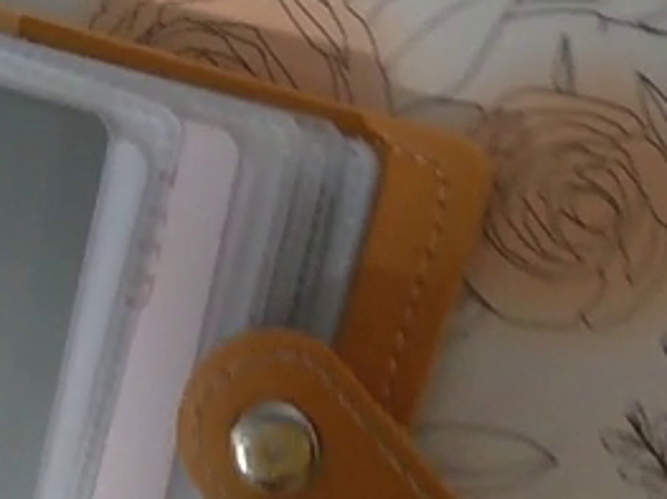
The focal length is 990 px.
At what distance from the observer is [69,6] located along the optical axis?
0.12 metres

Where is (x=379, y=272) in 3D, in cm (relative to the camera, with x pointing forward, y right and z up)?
(11.0, 0.5, -0.3)

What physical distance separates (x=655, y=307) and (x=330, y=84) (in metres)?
0.04

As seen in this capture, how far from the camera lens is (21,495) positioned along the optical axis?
0.367 ft

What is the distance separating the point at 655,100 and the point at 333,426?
49 millimetres

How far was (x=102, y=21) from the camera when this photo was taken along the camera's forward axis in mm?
120

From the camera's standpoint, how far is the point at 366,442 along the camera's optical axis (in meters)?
0.10

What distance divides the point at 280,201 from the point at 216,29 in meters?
0.03

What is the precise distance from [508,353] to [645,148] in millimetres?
27

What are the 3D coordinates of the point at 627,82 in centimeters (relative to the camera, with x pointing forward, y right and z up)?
(10.8, 3.1, 1.8)

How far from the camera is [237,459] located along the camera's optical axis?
10.0cm

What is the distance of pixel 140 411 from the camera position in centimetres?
10.8

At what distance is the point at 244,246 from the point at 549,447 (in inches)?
1.64

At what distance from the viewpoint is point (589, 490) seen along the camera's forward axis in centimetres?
11.2

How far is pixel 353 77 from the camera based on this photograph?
0.373 feet

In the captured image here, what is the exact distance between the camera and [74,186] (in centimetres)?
10.6

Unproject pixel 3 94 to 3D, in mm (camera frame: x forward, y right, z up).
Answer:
(107, -36, 17)

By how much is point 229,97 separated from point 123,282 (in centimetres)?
2.3
